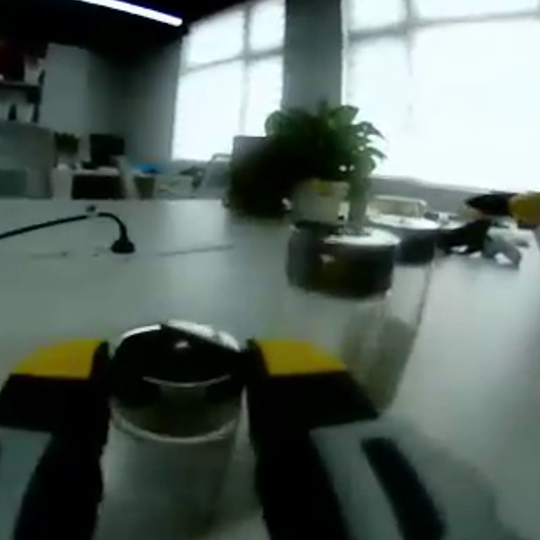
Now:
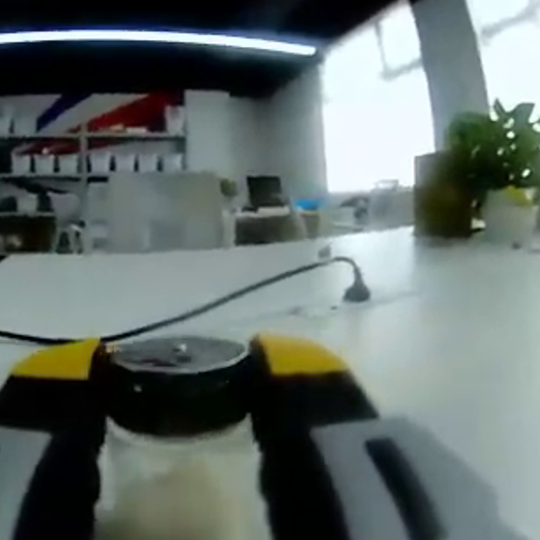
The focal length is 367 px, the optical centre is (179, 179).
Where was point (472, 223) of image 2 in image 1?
[284, 205]
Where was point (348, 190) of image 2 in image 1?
[190, 159]
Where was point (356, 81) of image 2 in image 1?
[217, 58]
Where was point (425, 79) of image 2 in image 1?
[282, 68]
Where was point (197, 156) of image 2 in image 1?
[49, 110]
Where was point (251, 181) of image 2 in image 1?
[94, 139]
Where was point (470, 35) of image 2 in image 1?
[338, 37]
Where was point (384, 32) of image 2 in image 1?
[253, 17]
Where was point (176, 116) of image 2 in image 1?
[34, 67]
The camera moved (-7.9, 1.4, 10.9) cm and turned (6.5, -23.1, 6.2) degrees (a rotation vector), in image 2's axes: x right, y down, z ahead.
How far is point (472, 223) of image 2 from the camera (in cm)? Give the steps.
In image 1: (284, 205)
Lens distortion: too large to triangulate
Depth: about 79.4 cm
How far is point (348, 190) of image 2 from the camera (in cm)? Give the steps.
In image 1: (190, 159)
Lens distortion: too large to triangulate
Depth: about 376.1 cm
